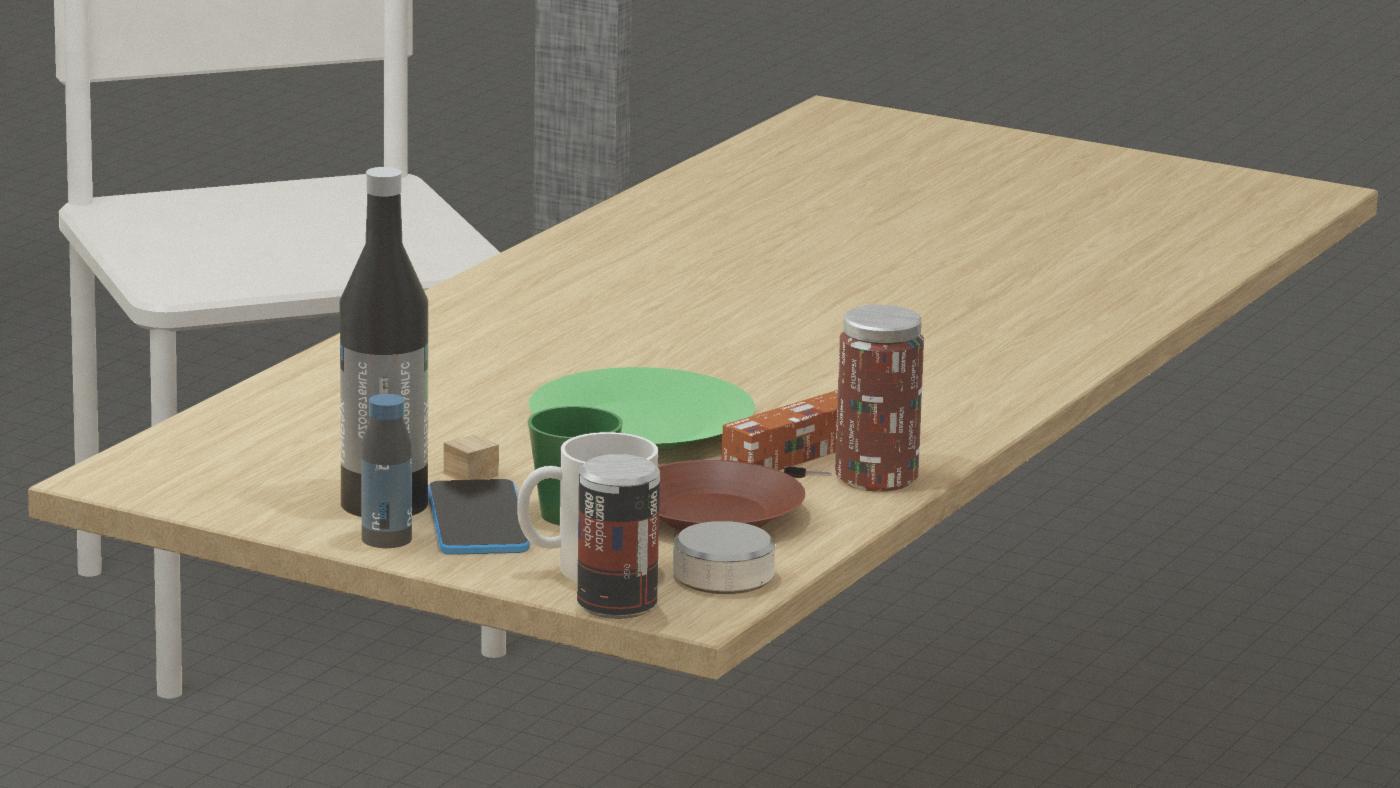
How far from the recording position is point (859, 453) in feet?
12.992

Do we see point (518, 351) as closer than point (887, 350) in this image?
No

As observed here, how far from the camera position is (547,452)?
385.1cm

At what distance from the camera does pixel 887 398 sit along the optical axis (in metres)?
3.938

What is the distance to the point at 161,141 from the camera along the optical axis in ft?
23.149

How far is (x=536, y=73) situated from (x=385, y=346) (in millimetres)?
2325

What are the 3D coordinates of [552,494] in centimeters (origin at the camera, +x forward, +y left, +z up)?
(386.8, 12.7, -8.6)

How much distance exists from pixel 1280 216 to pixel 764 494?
1.046m

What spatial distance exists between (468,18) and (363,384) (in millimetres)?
4010

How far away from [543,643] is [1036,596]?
60.6cm

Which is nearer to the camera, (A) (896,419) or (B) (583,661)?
(A) (896,419)

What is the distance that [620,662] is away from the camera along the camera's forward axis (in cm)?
513.4

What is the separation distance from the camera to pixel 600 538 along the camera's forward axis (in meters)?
3.659

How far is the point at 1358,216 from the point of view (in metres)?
4.834

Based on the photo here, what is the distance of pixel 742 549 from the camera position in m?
3.740

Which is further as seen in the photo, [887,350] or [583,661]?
[583,661]

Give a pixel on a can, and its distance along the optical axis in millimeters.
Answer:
(618,536), 3655 millimeters

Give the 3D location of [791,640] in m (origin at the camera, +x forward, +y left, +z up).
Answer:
(5.206, -0.106, -0.285)
